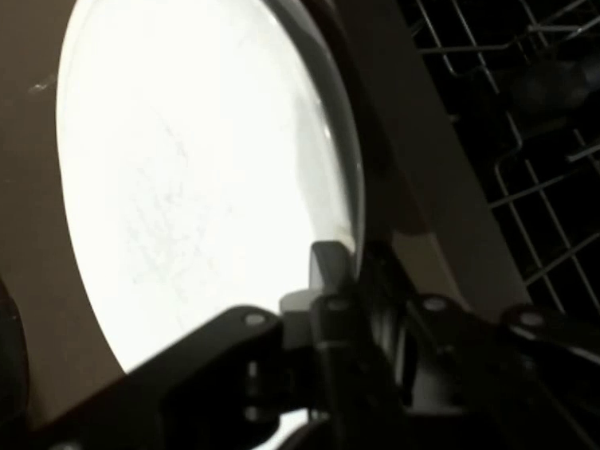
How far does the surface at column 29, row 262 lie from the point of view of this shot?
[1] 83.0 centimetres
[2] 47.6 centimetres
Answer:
2
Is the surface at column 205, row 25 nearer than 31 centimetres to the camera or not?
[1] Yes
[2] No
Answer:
1
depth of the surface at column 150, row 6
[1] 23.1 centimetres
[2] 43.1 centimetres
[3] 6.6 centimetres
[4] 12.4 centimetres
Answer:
1
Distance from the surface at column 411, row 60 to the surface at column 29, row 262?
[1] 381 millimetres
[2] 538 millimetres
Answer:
1
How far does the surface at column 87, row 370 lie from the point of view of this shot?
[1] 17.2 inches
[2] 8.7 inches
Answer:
1
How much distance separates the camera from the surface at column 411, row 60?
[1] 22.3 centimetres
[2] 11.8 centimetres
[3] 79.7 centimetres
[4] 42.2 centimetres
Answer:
1
